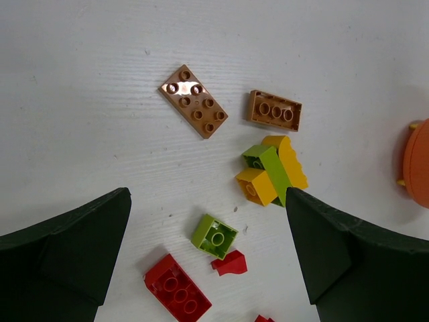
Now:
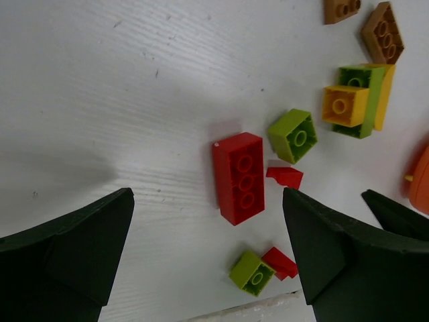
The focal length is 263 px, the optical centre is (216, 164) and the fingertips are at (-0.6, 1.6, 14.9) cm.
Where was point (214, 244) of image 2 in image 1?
out of view
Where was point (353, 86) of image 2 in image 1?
[256, 168]
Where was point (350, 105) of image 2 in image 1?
[254, 190]
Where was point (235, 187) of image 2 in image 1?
[171, 304]
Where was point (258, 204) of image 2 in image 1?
[203, 304]
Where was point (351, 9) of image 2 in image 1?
[217, 122]
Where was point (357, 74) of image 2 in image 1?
[254, 159]
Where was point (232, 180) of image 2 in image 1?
[164, 302]
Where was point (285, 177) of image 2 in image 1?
[227, 264]
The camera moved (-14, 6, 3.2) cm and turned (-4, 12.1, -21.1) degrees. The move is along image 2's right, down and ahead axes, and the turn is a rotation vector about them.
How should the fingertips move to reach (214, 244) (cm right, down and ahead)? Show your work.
In image 1: out of view, so can't triangulate
Depth ~ 22.9 cm
Right of the camera = (x - centre x) * depth / focal length = (214 - 216) * 22.9 / 263 = -0.2 cm
Down from the camera = (y - centre y) * depth / focal length = (244 - 164) * 22.9 / 263 = 7.0 cm
From the fingertips = (right, down, depth) - fingertips = (-0.2, 7.0, 22.9) - (-0.6, 1.6, 14.9) = (0.4, 5.4, 8.0) cm
Between the fingers? no
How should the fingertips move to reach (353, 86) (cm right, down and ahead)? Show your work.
In image 1: (256, 168)
Lens distortion: small
Without the rotation = (256, 168) rotated by (4, -12.1, 21.1) degrees = (201, 154)
Shift in x = 201 - 353 = -152 px
Pixels from centre = 201 - 216 = -15 px
Depth = (focal length * move right - pixels from centre * move ahead) / shift = (263 * (-14) - (-15) * 3.2) / (-152) = (-3682 - (-48)) / (-152) = -3634 / (-152) = 23.9 cm
Right of the camera ~ 12.6 cm
Down from the camera ~ -7.2 cm
From the fingertips = (right, down, depth) - fingertips = (12.6, -7.2, 23.9) - (-0.6, 1.6, 14.9) = (13.2, -8.8, 9.0) cm
Between the fingers? no
